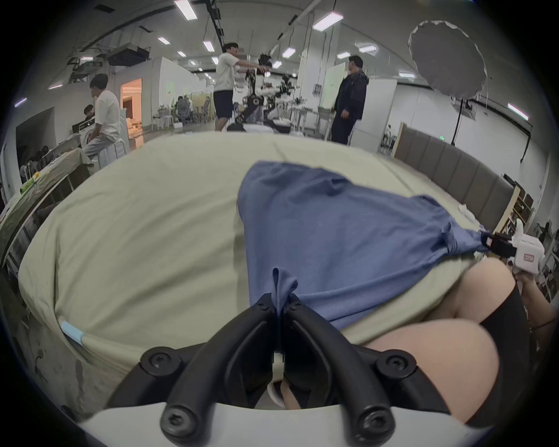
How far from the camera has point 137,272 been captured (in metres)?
0.136

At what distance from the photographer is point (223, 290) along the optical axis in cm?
14.9

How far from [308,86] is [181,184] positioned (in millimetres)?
6557

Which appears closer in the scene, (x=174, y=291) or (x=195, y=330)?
(x=195, y=330)

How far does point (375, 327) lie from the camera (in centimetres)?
12.6

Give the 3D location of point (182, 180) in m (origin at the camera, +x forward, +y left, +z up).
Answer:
(0.319, 0.215, 0.098)

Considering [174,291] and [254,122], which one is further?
[254,122]

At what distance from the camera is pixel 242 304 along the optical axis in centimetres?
14.1

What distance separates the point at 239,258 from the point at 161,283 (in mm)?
91

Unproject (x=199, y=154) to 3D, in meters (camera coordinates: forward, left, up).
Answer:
(0.479, 0.267, 0.231)

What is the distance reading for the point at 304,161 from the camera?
0.522 m

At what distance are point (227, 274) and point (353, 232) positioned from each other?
176 millimetres

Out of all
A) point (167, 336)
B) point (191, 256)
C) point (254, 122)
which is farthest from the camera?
point (254, 122)

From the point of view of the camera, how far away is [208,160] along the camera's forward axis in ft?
1.417

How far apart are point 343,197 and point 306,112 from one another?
3942 millimetres

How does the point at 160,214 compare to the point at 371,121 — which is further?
the point at 371,121

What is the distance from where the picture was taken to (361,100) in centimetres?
171.0

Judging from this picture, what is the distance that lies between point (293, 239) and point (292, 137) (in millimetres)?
934

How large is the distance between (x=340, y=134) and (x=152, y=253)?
278.9 centimetres

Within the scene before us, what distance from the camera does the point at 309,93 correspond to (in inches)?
184.23

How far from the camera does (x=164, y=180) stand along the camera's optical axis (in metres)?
0.311

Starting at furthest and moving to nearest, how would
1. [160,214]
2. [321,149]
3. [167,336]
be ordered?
[321,149] > [160,214] > [167,336]

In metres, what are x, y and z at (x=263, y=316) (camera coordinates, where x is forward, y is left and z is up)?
(0.081, 0.009, -0.051)
